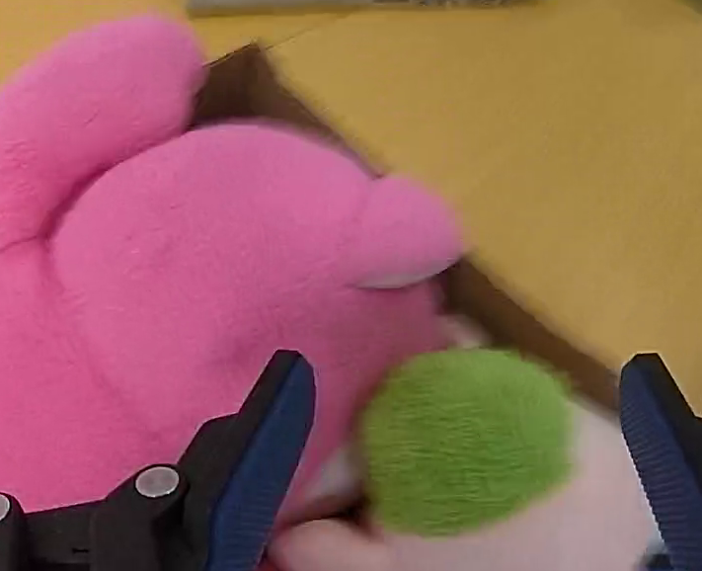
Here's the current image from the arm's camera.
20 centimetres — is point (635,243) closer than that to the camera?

No

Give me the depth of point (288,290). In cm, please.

Looks like 15.9 centimetres.

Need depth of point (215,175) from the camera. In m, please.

Close to 0.161 metres.

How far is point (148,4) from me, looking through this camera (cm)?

Its depth is about 38.0 centimetres.

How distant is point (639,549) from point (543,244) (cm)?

Approximately 20.0 centimetres.

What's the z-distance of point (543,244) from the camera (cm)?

Its depth is about 31.8 centimetres.

